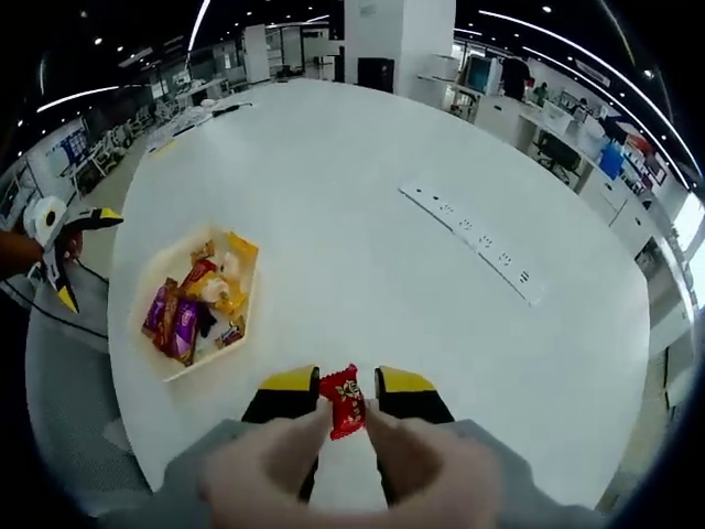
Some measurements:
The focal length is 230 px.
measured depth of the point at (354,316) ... 25.3 cm
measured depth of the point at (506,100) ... 141.5 cm
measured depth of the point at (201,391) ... 19.1 cm
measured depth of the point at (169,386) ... 18.8 cm
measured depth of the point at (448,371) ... 21.3 cm
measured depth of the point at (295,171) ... 42.7 cm
